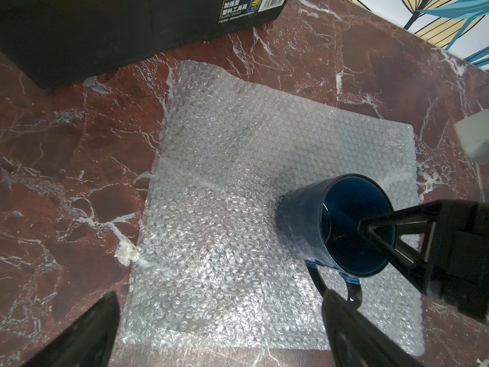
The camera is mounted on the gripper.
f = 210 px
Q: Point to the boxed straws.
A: Can't see any boxed straws.
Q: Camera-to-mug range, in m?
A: 0.216 metres.
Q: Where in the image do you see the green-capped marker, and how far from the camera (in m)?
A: Not in the image.
